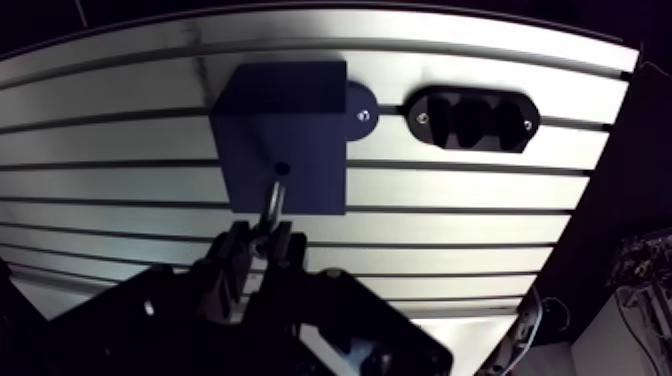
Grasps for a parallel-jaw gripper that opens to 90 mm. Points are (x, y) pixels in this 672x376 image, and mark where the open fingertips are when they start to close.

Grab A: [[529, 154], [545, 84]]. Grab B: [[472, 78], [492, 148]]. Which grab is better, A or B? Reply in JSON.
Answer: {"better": "B", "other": "slips"}

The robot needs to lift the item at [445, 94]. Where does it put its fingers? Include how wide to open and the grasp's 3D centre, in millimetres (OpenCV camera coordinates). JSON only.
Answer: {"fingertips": [[468, 155], [475, 72]], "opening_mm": 70, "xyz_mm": [100, -58, 255]}

